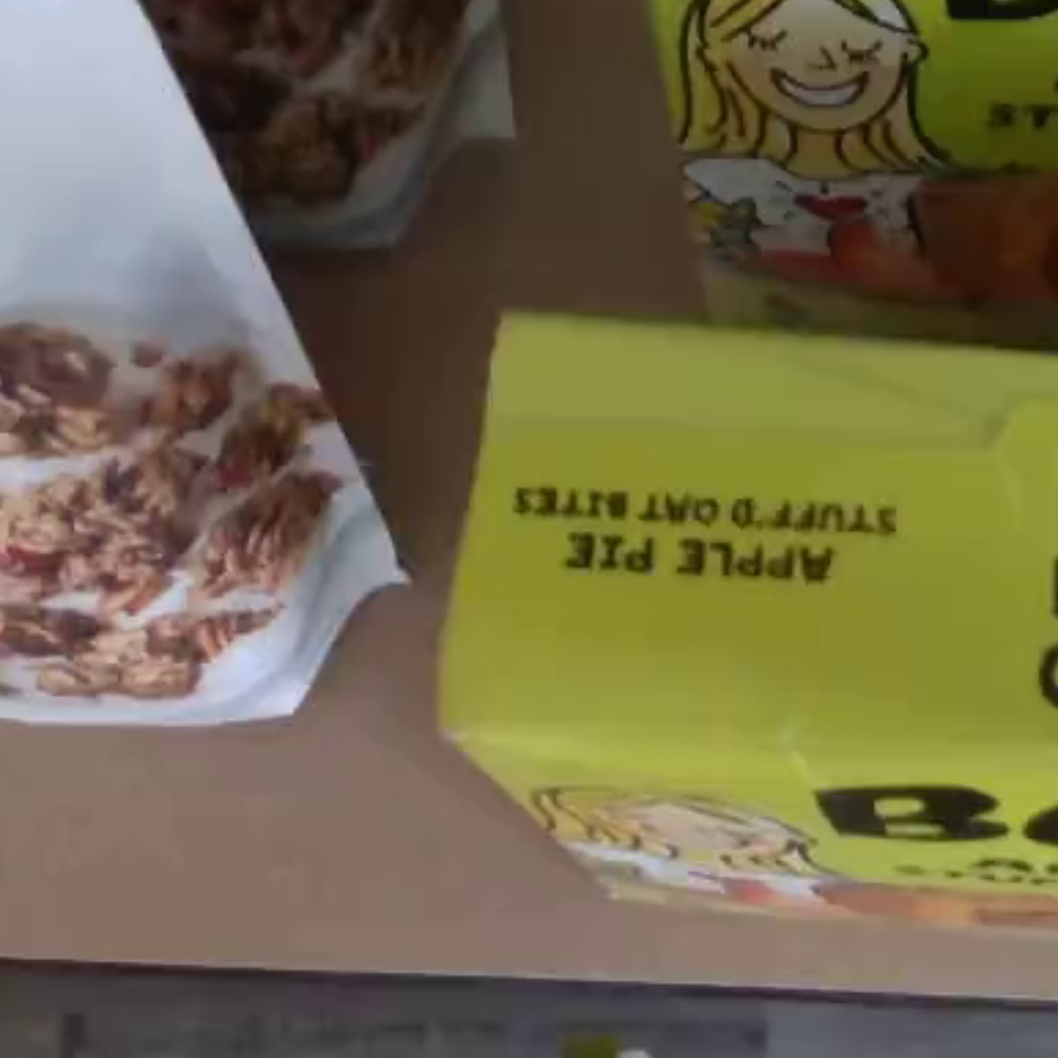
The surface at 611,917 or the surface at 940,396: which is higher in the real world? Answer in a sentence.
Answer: Of the surface at 611,917 and the surface at 940,396, the surface at 940,396 is higher.
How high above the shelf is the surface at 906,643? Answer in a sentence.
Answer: Relative to the shelf, the height of the surface at 906,643 is 0.154 meters.
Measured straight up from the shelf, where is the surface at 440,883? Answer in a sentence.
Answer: Measured up from the shelf, the surface at 440,883 is at 0.000 meters.
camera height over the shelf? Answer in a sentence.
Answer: The camera is 0.323 meters above the shelf.
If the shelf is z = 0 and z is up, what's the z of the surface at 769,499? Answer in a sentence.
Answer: Measured up from the shelf, the surface at 769,499 is at 0.154 meters.
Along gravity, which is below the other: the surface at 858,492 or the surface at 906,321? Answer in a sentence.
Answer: The one that's lower is the surface at 906,321.
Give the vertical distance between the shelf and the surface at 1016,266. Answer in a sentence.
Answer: Measured up from the shelf, the surface at 1016,266 is at 0.047 meters.
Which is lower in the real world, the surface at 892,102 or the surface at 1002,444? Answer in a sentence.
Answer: Of the surface at 892,102 and the surface at 1002,444, the surface at 892,102 is lower.
